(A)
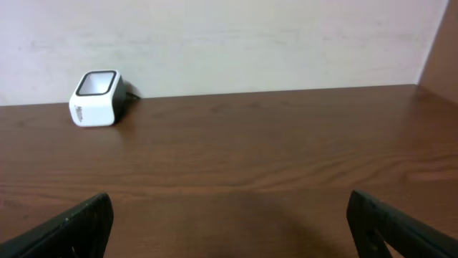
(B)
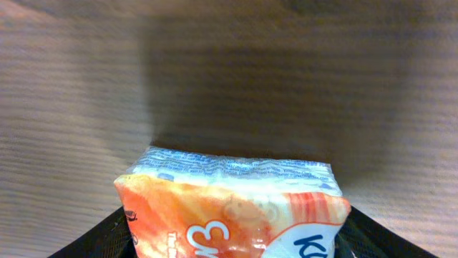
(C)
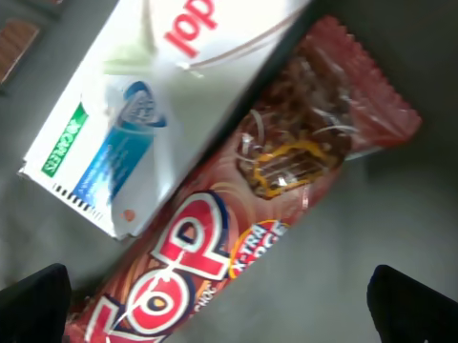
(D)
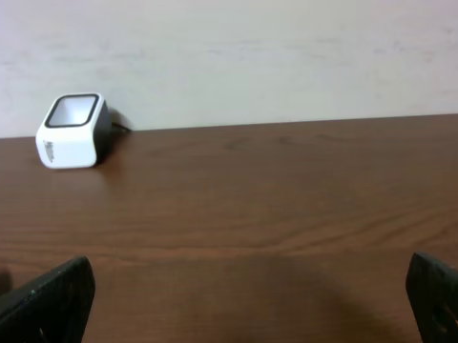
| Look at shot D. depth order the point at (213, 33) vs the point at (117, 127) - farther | The point at (117, 127). |
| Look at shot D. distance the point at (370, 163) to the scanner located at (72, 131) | 445 mm. |
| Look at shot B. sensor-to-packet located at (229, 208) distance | 68 mm. |
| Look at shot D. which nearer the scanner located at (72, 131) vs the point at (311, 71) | The scanner located at (72, 131). |
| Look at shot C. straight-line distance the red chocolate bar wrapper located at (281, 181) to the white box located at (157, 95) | 55 mm. |
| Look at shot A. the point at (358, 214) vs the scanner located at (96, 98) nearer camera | The point at (358, 214). |
